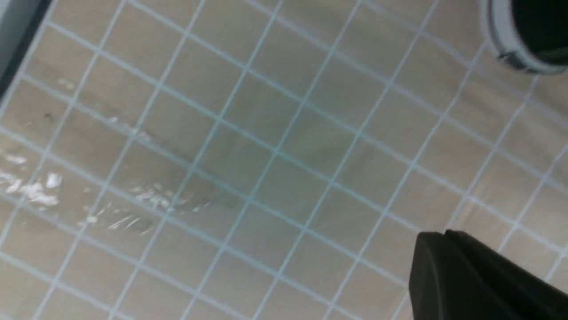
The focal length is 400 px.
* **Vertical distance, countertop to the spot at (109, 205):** 0.0 cm
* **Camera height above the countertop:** 29.3 cm
